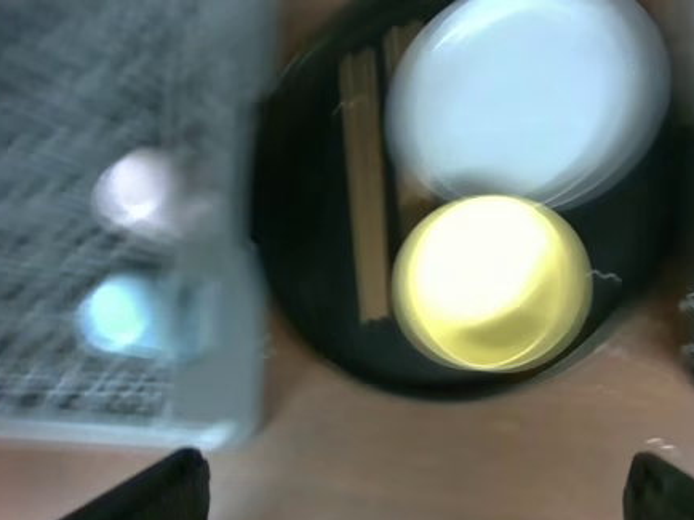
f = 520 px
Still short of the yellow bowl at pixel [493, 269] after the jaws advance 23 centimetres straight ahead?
yes
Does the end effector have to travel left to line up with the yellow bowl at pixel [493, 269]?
no
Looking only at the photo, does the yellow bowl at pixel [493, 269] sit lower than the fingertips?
no
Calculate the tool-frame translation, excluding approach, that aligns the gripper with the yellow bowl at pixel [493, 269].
6.0 centimetres to the right, then 8.3 centimetres down
